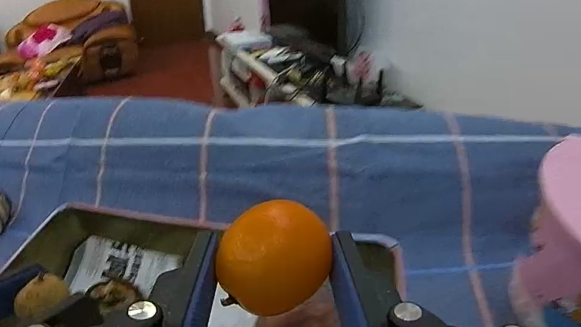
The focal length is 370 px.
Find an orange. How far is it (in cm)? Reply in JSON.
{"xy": [274, 253], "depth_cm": 10.6}
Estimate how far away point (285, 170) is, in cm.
24.5
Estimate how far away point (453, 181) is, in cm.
22.1
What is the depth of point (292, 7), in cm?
175.9
